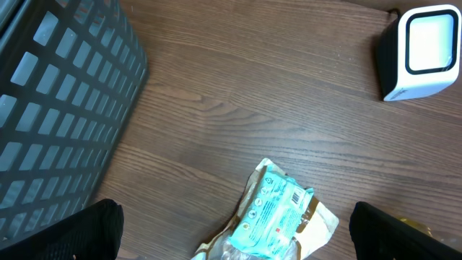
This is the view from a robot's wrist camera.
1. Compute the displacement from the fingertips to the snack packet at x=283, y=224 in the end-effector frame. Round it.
7cm to the right, 19cm down and 17cm forward
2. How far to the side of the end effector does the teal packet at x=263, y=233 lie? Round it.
5cm to the right
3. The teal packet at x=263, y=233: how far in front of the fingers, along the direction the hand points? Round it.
16cm
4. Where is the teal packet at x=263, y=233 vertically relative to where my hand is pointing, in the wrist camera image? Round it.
20cm down
